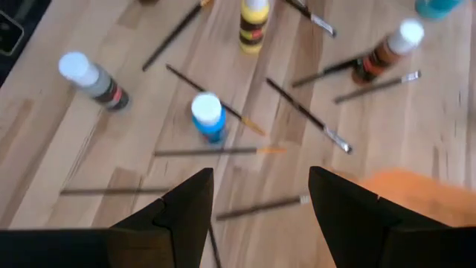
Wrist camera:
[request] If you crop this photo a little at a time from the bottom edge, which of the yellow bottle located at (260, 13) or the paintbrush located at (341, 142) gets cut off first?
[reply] the paintbrush
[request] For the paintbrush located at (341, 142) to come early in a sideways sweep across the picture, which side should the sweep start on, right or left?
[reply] right
